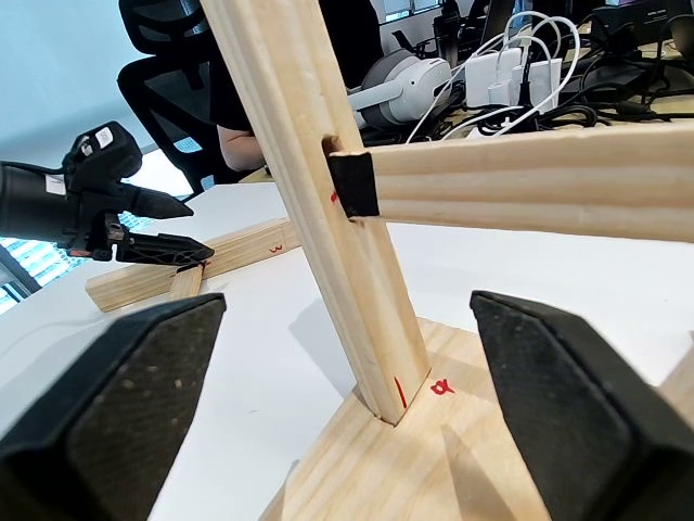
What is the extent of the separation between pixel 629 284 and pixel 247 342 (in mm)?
269

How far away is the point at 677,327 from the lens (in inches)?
7.04

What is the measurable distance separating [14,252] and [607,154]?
1.60 meters

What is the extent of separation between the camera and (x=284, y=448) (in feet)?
0.60

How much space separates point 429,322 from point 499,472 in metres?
0.09

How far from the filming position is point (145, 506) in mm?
63

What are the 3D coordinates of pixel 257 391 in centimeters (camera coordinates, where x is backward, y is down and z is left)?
(-22.0, 7.5, 6.0)

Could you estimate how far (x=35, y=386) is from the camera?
0.962ft

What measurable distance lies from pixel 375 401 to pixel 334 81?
13.1 cm

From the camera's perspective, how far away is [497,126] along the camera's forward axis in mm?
424

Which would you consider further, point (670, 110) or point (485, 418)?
point (670, 110)

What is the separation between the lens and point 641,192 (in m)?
0.07

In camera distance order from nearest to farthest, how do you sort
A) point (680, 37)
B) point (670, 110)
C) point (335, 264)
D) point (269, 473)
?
point (335, 264) → point (269, 473) → point (670, 110) → point (680, 37)

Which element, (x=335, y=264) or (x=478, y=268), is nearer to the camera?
(x=335, y=264)

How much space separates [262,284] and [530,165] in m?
0.28

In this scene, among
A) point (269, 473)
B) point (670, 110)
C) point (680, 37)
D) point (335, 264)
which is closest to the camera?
point (335, 264)

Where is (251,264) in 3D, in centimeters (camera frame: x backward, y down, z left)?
(-36.8, -1.7, 10.7)

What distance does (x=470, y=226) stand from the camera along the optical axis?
99mm

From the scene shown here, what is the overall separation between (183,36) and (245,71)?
123.9 centimetres

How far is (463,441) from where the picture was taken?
5.32 inches

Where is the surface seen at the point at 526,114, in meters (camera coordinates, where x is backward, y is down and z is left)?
(-0.370, -0.185, -0.201)

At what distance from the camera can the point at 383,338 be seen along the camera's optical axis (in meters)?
0.14

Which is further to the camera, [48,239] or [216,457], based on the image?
[48,239]
